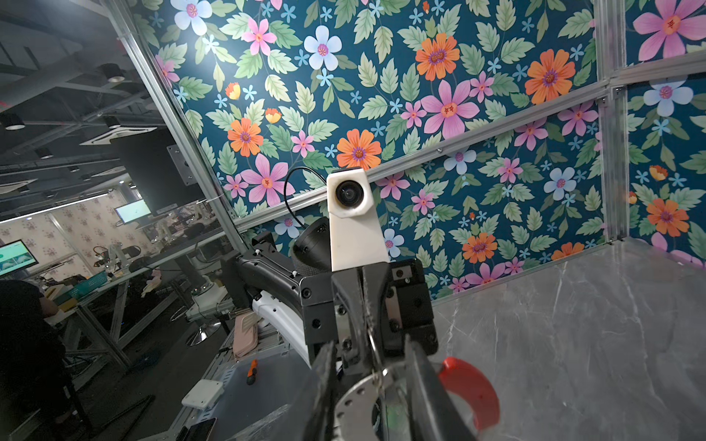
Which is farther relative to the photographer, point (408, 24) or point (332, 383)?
point (408, 24)

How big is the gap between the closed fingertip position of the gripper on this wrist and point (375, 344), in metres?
0.027

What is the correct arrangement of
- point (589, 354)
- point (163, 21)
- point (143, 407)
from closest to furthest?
point (589, 354)
point (163, 21)
point (143, 407)

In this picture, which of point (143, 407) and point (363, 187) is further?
point (143, 407)

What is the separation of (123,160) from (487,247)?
1021 millimetres

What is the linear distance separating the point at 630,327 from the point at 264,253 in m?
0.688

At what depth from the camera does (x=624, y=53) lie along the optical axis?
1.861 feet

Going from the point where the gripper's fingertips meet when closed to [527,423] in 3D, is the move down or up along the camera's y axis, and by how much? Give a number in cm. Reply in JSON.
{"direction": "down", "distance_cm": 27.2}

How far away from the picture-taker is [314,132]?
0.637 meters

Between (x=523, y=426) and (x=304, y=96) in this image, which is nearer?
(x=523, y=426)

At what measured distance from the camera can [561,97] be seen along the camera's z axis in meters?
0.615

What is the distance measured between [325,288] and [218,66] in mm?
639

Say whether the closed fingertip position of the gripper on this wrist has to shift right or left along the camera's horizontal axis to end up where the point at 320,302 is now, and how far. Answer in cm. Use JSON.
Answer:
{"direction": "left", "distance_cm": 3.6}

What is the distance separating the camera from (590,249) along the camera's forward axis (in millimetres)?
681

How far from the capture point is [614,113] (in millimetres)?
615

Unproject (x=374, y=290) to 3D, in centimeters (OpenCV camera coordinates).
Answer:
(0.3, 4.4, 15.1)

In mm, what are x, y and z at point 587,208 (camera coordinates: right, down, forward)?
(630, -10, 720)

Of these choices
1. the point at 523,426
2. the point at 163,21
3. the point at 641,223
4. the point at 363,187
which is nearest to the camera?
the point at 363,187

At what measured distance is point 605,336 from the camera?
18.70 inches

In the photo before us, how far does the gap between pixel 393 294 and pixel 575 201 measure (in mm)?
783

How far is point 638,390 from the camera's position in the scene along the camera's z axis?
0.388 m

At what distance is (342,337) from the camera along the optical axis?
0.173 meters

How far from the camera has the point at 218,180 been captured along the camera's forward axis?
0.661 m

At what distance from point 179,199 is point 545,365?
0.980 meters

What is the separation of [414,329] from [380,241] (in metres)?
0.068

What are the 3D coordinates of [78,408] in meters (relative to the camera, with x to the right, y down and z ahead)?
(-2.280, 1.430, 1.940)

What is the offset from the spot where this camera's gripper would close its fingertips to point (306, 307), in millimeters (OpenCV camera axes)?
(-47, 17, 94)
